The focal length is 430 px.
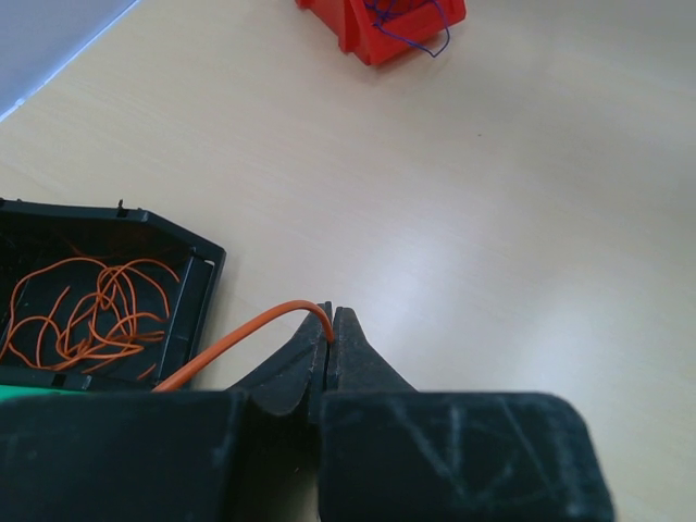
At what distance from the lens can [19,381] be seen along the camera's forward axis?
0.24m

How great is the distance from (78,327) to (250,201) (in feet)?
0.56

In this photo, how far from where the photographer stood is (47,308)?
0.34 m

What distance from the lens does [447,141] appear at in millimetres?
402

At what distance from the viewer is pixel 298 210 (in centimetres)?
37.4

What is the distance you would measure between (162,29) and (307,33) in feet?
0.54

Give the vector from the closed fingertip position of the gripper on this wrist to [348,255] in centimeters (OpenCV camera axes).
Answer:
(0.4, -2.6, 20.5)

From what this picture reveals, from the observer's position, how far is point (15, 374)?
239mm

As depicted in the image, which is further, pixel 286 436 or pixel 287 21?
pixel 287 21

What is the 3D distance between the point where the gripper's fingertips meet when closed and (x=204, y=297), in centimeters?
18.9

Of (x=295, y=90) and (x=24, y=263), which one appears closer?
(x=24, y=263)

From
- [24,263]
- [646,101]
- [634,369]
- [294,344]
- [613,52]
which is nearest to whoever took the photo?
[294,344]

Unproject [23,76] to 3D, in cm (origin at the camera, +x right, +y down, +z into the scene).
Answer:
(-34.0, -19.7, 43.7)

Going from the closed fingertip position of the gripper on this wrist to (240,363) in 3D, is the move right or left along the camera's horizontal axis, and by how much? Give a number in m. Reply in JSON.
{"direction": "left", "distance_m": 0.077}

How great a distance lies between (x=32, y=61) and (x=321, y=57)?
0.30m

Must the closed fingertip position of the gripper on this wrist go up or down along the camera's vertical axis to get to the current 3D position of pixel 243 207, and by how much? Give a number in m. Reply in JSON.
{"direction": "up", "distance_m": 0.069}

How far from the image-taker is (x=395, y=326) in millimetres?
328

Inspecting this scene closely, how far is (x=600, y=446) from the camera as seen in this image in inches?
11.43

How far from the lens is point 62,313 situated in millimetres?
334

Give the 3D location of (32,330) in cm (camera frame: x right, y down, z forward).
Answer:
(-24.9, 4.9, 32.8)

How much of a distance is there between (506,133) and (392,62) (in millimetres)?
143

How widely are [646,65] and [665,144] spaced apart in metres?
0.10

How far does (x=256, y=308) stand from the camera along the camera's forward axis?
337 millimetres

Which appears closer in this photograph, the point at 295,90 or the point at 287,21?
the point at 295,90

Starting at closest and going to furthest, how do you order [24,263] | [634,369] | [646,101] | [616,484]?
[616,484] → [634,369] → [24,263] → [646,101]

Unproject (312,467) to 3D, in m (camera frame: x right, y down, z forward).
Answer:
(-0.006, 0.030, 0.063)

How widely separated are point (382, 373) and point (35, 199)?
42.8cm
